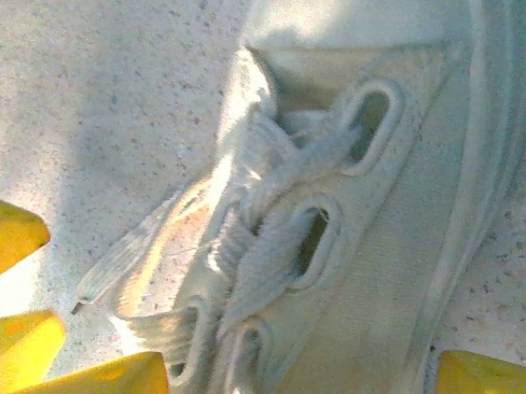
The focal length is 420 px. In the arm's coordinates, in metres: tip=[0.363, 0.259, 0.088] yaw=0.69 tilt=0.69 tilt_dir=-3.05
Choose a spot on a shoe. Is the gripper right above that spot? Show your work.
Shoe: at (381, 98)
Where the gripper would land: (327, 354)
Gap right in the image ~ 0.010 m
Gap up in the image ~ 0.062 m
Image right, in the arm's axes = (cos(yaw), sin(yaw)) = (cos(0.69), sin(0.69)) = (0.771, 0.637)
Image up, in the arm's axes = (-sin(yaw), cos(yaw)) = (-0.637, 0.771)
Move = gap right * image right + gap up * image up = 0.010 * (0.771, 0.637) + 0.062 * (-0.637, 0.771) = (-0.032, 0.054) m
Target = tip + move = (0.363, 0.259) + (-0.032, 0.054) = (0.331, 0.313) m
Distance to move = sqrt((-0.032)**2 + 0.054**2) = 0.063 m
Lined up (within 0.02 m)? 0.063 >= 0.02, so no
